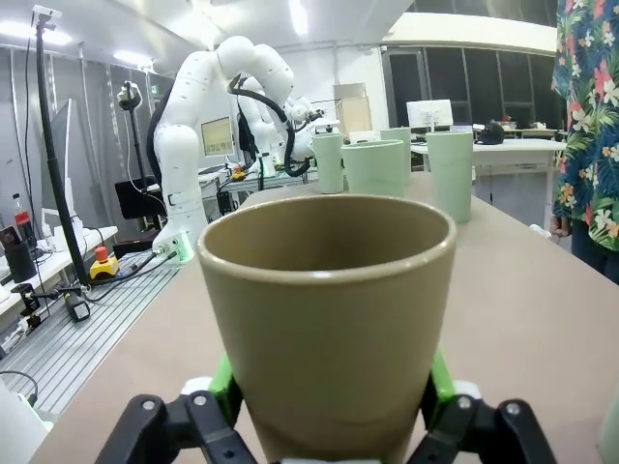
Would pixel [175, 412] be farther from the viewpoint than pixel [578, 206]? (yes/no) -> no
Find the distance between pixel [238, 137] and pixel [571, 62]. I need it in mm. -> Looks like 3257 mm.
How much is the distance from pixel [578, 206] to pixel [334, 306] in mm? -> I get 764 mm.
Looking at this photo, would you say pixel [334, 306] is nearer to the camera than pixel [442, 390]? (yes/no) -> yes
